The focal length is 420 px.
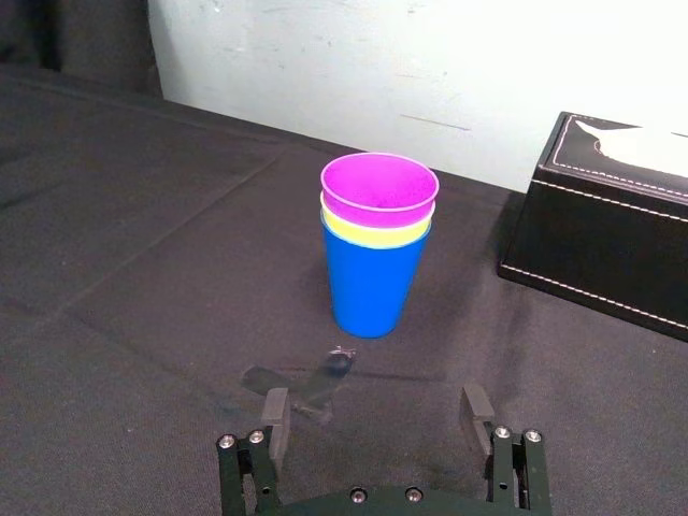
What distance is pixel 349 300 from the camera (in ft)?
0.841

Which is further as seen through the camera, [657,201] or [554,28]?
[554,28]

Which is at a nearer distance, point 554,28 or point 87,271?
point 87,271

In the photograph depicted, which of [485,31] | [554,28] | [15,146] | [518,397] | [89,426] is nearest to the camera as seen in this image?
[89,426]

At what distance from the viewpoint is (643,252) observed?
0.268 meters

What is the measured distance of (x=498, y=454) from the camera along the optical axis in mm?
144

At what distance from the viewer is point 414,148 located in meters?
0.749

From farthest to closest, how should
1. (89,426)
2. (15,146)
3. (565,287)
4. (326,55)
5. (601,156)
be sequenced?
(326,55)
(15,146)
(565,287)
(601,156)
(89,426)

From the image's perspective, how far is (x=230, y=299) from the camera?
11.79 inches

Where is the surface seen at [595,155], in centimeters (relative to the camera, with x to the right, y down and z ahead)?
(16.9, -7.5, 28.9)

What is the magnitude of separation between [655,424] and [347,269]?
0.197m

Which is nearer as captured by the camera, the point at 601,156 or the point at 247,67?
the point at 601,156

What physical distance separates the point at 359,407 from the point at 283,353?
0.196ft

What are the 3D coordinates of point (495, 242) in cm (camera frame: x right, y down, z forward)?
(12.8, -1.9, 36.8)

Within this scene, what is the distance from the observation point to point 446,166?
0.739 m

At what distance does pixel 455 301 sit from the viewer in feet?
1.014

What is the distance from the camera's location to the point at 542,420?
23.8 centimetres

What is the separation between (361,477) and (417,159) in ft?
2.080

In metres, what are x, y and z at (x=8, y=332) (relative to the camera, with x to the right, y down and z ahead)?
(-0.216, 0.043, 0.266)

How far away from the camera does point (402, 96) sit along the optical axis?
70.6cm

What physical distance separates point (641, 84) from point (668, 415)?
0.482m

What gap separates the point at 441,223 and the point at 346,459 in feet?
0.778

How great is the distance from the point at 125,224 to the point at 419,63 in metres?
0.513
